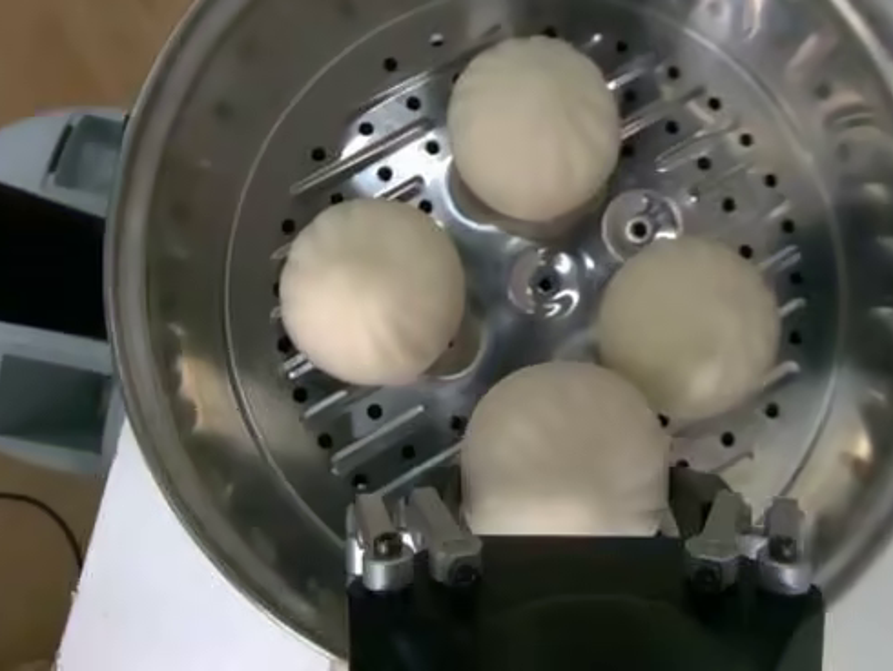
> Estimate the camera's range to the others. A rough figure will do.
The depth is 23 cm.
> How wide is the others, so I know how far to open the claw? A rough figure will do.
roughly 7 cm
